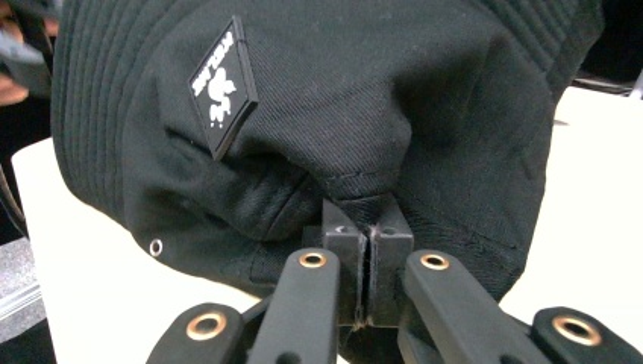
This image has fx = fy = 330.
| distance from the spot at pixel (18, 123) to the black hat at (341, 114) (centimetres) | 126.3 |
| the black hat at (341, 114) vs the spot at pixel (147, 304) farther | spot at pixel (147, 304) |
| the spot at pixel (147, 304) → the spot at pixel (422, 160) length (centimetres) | 25.4 |
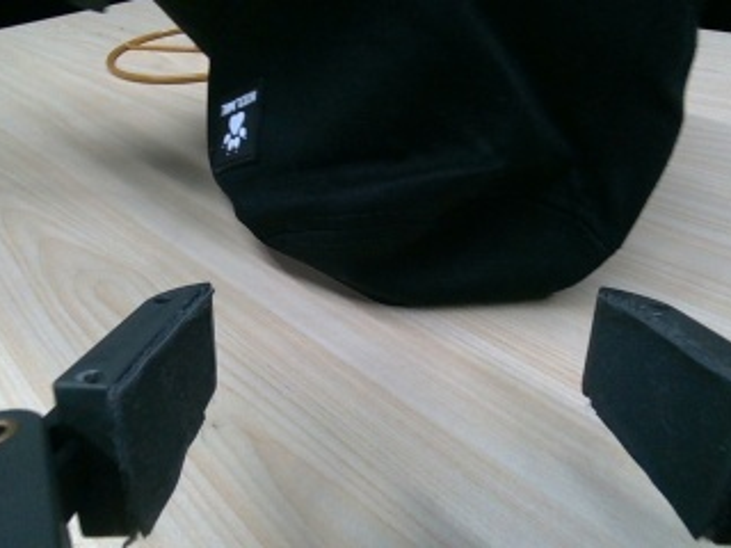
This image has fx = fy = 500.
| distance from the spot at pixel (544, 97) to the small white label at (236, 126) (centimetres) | 10.8 |
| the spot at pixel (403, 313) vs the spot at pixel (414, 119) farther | spot at pixel (403, 313) |
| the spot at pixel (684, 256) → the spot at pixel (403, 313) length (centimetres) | 11.8 |
